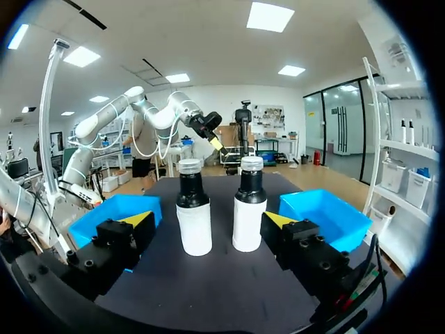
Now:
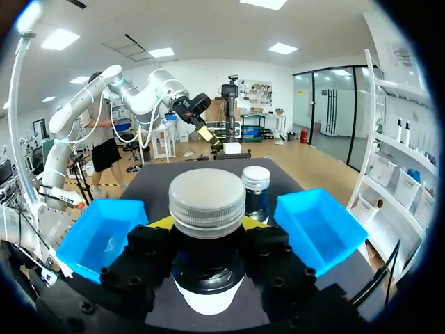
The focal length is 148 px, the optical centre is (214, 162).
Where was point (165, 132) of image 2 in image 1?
[182, 155]
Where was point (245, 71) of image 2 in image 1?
[257, 96]
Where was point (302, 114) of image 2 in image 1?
[315, 136]
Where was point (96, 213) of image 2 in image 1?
[113, 206]
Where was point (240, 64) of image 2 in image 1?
[253, 90]
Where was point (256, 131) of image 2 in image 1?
[270, 156]
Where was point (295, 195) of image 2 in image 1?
[298, 195]
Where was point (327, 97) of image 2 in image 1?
[337, 116]
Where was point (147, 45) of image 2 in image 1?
[164, 70]
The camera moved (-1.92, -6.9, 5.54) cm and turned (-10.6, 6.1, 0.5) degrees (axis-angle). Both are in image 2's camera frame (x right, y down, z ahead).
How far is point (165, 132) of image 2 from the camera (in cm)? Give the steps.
Same point in image 1: (182, 155)
Lens distortion: small
Corrected for the turn = (182, 155) rotated by (10.6, -6.1, -0.5) degrees = (164, 127)
Shift in y = 127 - 132 = -5 px, too small to triangulate
Estimated depth ≈ 212.3 cm
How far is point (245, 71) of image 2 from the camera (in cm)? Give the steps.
Same point in image 1: (257, 96)
Lens distortion: too large to triangulate
Estimated depth ≈ 388.8 cm
